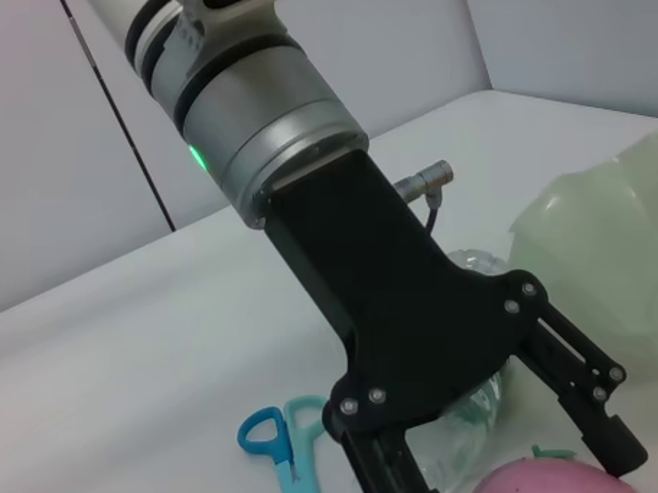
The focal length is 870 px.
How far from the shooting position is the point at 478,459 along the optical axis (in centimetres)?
39.2

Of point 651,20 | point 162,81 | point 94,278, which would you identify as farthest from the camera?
point 94,278

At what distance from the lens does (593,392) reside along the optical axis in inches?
11.31

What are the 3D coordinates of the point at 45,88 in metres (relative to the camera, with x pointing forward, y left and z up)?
(0.777, 0.245, 0.136)

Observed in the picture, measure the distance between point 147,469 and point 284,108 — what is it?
26.6 centimetres

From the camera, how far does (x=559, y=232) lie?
1.537 ft

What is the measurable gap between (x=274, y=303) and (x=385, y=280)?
1.141 feet

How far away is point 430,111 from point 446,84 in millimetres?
32

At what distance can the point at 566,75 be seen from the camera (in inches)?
30.71

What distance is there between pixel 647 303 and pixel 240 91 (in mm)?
257

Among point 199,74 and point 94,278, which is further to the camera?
point 94,278

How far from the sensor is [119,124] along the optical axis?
0.81 meters

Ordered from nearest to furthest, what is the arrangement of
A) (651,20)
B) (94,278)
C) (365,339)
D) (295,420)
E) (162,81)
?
1. (365,339)
2. (162,81)
3. (295,420)
4. (651,20)
5. (94,278)

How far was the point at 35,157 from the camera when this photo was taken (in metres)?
0.79

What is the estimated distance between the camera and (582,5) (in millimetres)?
718

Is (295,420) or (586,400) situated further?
(295,420)

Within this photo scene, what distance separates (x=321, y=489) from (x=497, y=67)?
22.72 inches

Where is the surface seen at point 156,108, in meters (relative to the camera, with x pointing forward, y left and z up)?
(0.819, 0.159, 0.127)

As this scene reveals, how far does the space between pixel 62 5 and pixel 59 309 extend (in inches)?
10.24

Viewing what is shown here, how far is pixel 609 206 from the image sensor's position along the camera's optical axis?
1.609 feet

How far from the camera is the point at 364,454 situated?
0.26 metres

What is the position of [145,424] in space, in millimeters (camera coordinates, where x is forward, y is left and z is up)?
(529, 110, -107)

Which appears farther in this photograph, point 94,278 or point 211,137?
point 94,278
